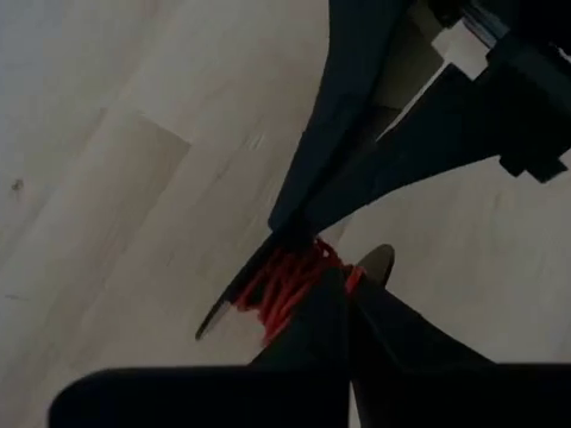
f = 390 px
Is distance camera to the spot at pixel [119, 90] smaller than 30 centimeters? True or false? True.
How much is the distance from the spot at pixel [294, 57] to the spot at pixel [483, 325]? I need it in centimetres. 17.2 centimeters.
Tell me the distance between the camera and the spot at pixel [452, 252]. I need it in centimetres. 19.6 centimeters.
Say the depth of the spot at pixel [278, 51]. I need it in centimetres. 20.0 centimeters.
Camera-wise, the spot at pixel [294, 57] or the spot at pixel [401, 134], which is closer? The spot at pixel [401, 134].
Taking depth into account, what's the distance between the spot at pixel [452, 252] and the spot at pixel [119, 90]? I need it in centimetres. 18.7 centimeters.
